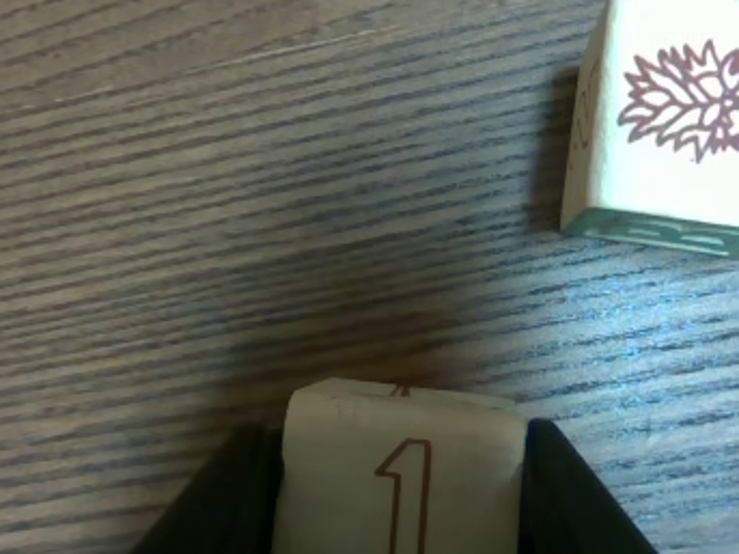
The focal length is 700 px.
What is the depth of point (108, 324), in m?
0.13
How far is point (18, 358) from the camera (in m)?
0.13
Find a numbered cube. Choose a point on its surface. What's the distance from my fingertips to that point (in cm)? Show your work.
Where the fingertips would meet: at (368, 463), depth ≈ 9.5 cm
Numbered cube: at (399, 501), depth ≈ 8.1 cm
Ahead = object depth − fingertip depth = 8.1 − 9.5 = -1.4 cm
Right of the fingertips ≈ 0.4 cm
Down from the fingertips ≈ -0.1 cm
Total distance = √(ahead² + right² + down²) = √((-1.4)² + 0.4² + (-0.1)²) = 1.5 cm
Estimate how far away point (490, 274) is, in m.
0.12
